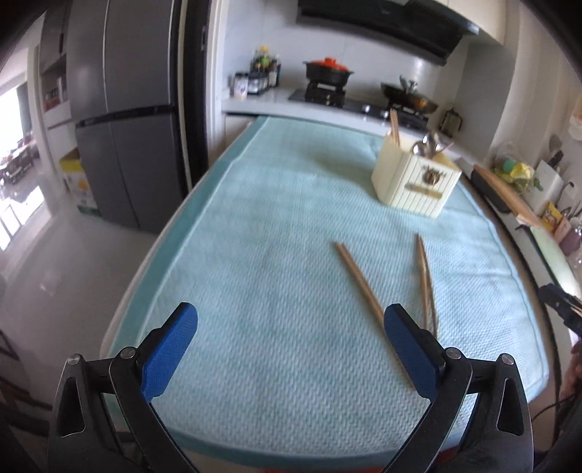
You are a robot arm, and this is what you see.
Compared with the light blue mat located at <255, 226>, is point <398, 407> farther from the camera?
no
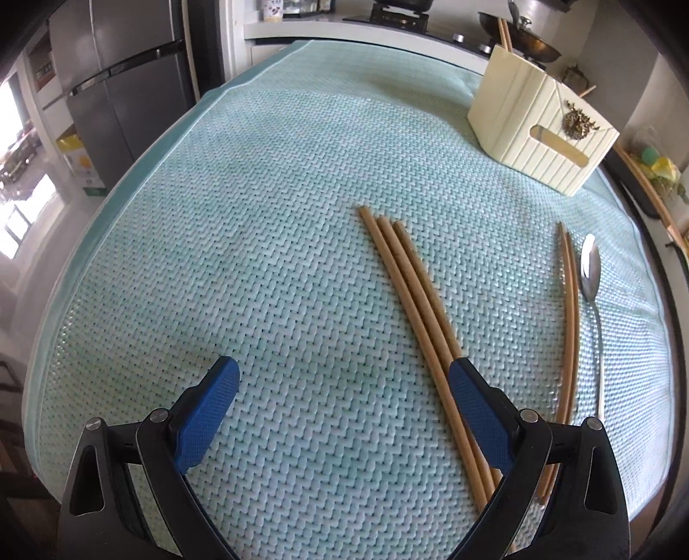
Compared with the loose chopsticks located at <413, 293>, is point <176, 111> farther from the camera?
yes
